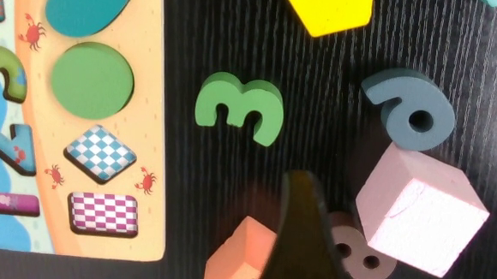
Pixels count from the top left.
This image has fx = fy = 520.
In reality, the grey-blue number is 1.0 inches wide.
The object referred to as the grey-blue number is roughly 1.4 inches long.
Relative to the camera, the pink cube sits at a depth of 7.9 inches.
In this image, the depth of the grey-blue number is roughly 8.3 inches.
